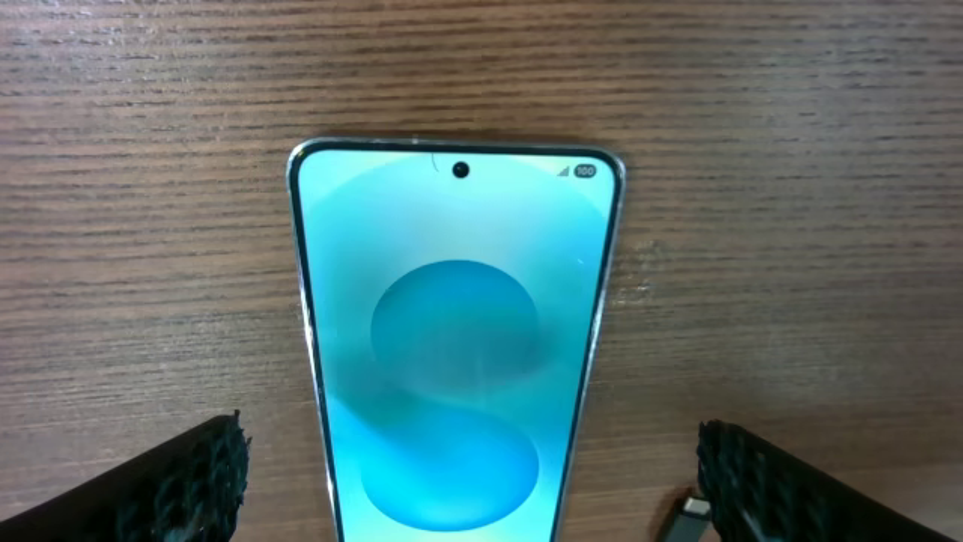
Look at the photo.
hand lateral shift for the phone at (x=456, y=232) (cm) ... left: 0.5
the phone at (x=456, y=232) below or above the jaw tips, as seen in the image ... above
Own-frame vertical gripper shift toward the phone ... up
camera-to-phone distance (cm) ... 10.9
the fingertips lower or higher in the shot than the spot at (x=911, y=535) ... higher
